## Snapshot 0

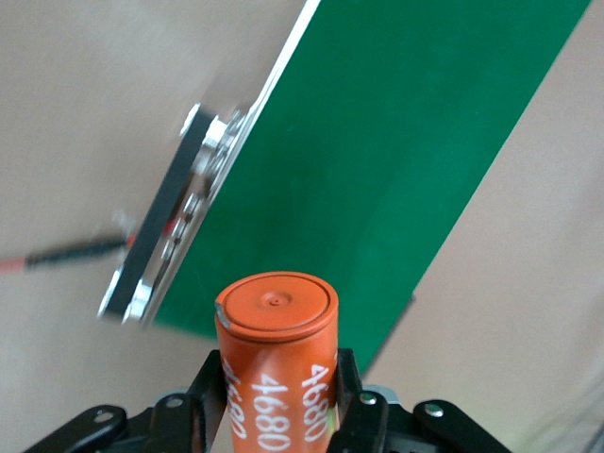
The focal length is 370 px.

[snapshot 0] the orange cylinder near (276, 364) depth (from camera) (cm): 11.9
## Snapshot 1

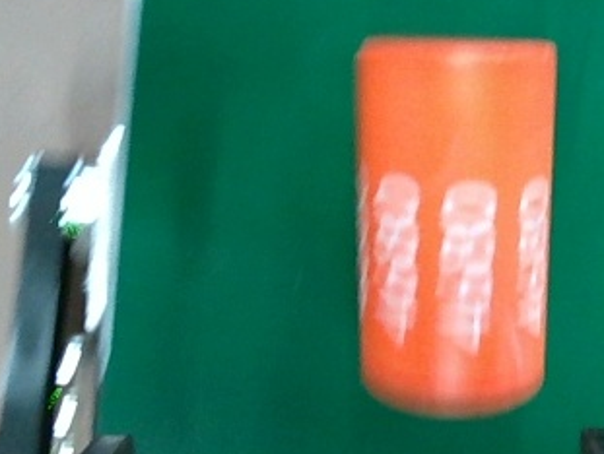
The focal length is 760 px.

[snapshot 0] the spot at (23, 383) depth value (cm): 25.5
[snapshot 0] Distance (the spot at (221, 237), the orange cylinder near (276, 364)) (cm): 9.4
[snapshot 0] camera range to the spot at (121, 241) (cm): 24.4
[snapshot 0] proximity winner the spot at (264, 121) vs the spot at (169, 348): spot at (264, 121)
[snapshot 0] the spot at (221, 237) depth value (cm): 19.7
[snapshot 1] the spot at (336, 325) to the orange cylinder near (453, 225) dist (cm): 5.1
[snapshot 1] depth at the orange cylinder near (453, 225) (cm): 17.0
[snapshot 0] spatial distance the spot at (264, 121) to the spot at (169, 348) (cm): 19.6
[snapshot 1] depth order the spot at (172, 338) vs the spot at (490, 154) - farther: spot at (172, 338)
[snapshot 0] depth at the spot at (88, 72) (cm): 21.1
